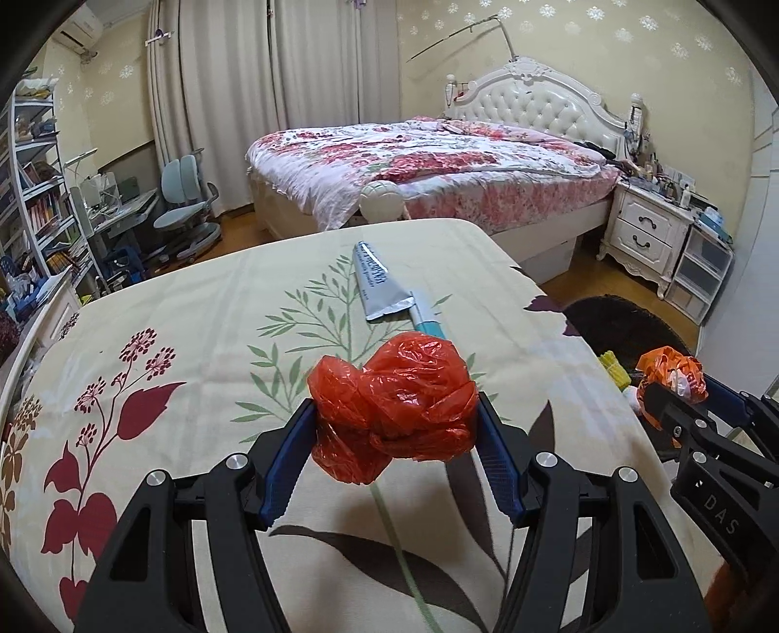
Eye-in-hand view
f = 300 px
Physically, the red plastic bag at pixel (412, 400) is about 0.059 m in length.
For the red plastic bag at pixel (412, 400), the width is 0.039 m.
The 3D distance between the white nightstand at pixel (634, 218) and the red plastic bag at pixel (412, 400) comes to 1.935 m.
